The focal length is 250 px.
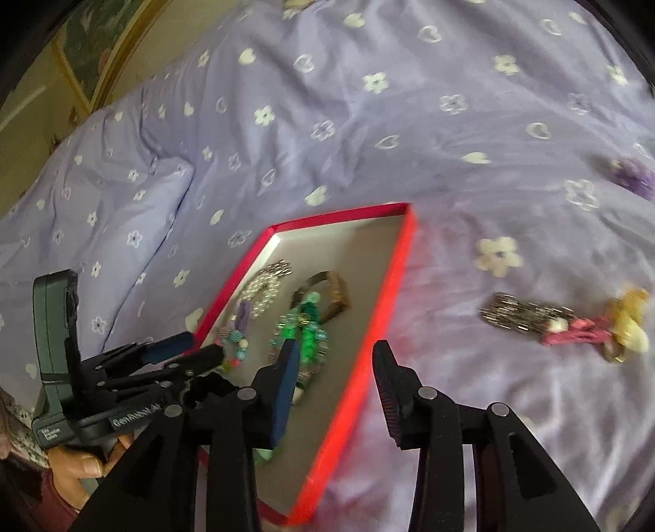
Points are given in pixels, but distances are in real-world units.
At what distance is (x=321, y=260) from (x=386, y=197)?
0.113 metres

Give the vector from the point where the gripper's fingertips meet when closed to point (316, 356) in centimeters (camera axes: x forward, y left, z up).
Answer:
(5.5, 1.4, -2.1)

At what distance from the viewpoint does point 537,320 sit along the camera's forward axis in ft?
0.433

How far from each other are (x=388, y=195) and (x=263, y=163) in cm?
31.7

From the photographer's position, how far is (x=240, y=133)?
18.55 inches

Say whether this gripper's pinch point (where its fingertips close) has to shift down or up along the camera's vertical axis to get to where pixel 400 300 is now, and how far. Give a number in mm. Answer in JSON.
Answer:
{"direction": "up", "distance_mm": 20}

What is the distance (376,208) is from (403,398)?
21.7cm

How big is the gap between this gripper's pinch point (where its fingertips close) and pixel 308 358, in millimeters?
63

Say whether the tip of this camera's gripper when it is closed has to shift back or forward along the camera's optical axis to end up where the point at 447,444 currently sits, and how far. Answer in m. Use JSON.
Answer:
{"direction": "back", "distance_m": 0.076}

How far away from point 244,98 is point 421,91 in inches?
14.18

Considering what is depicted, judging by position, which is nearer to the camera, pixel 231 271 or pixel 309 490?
pixel 309 490

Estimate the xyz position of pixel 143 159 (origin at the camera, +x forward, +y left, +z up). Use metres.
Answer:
(0.632, 0.678, 0.433)

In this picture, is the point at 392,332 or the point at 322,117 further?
the point at 322,117

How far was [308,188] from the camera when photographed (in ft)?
1.312

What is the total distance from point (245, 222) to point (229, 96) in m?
0.318

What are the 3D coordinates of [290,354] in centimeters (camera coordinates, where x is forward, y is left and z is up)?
(10.3, 1.8, -3.1)

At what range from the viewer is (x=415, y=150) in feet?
1.001

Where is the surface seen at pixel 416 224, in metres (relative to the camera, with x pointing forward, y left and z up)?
(0.246, -0.086, 0.057)

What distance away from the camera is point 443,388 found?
0.141 metres

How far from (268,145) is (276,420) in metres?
0.521

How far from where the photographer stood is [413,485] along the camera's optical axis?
103mm

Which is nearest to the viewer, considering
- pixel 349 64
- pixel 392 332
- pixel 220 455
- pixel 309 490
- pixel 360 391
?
pixel 220 455

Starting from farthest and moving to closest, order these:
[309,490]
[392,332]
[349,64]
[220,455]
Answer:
[349,64] → [392,332] → [309,490] → [220,455]

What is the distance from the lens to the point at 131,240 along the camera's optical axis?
0.497 m

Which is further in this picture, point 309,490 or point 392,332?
point 392,332

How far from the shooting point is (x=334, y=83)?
0.355m

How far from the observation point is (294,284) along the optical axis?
0.275 metres
